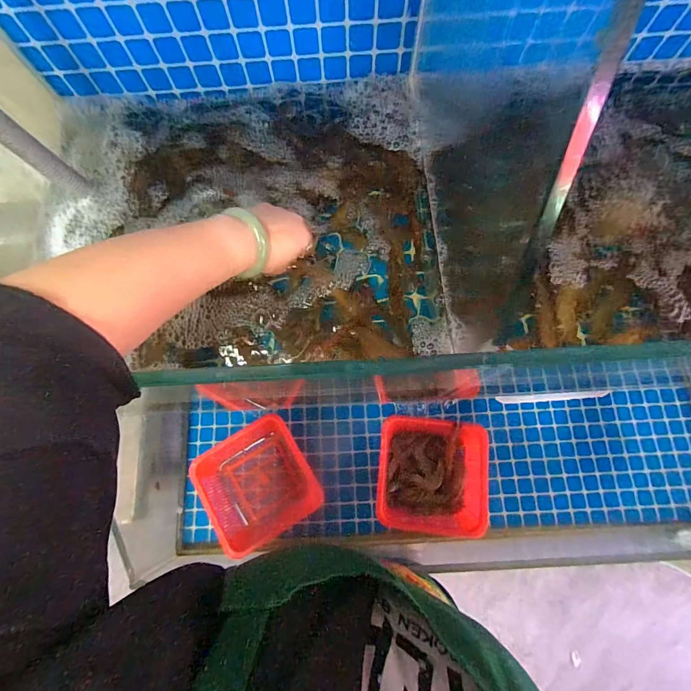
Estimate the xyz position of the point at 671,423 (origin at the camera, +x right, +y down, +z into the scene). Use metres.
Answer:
(0.667, 0.160, 0.722)

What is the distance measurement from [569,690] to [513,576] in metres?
0.348

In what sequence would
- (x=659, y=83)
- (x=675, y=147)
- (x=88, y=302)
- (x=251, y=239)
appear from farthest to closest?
(x=659, y=83) → (x=675, y=147) → (x=251, y=239) → (x=88, y=302)

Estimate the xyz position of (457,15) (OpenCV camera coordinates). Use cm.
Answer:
(12.6, -37.0, 39.6)

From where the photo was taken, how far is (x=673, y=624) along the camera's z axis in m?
1.227

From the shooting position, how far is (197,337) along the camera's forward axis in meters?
0.371

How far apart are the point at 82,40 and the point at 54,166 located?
15.0 centimetres

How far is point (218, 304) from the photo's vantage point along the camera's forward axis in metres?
0.381

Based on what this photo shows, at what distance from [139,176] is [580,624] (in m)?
1.798

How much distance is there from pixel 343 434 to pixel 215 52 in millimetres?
636

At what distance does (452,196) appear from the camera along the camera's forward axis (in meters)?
0.425

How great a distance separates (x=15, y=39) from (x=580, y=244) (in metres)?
0.658

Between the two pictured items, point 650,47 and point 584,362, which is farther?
point 584,362

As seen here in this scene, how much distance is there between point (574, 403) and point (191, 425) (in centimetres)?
80.5

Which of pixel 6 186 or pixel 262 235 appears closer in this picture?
pixel 262 235

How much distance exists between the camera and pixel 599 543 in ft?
2.180

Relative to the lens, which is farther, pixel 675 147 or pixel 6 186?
pixel 6 186

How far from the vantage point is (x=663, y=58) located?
44.8 centimetres

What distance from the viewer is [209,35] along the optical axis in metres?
0.395

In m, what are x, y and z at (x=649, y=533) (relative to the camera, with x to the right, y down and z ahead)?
(0.565, 0.349, 0.656)

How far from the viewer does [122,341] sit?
0.810 feet

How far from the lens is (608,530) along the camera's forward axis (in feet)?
2.193

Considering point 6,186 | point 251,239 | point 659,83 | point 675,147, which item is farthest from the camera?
point 6,186
